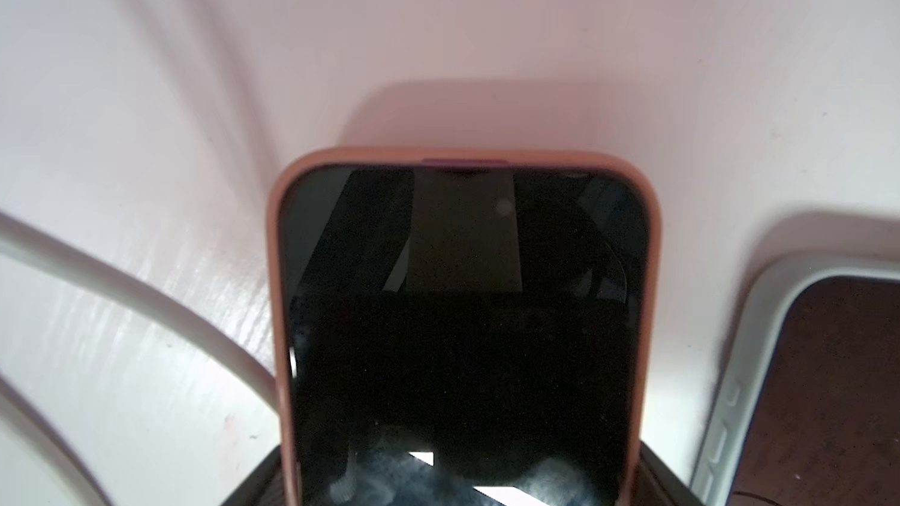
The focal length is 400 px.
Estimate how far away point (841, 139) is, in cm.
9.8
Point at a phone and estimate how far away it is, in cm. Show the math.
Pixel: (464, 273)
Opposite edges: (276, 371), (644, 371)
Size in pixels = 644 − 276 = 368 px
Actual size ≈ 7.3 cm
Distance = focal length × actual size ÷ size in pixels = 400 × 7.3 ÷ 368 = 7.9 cm
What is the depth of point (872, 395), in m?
0.108
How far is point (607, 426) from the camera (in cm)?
8.1
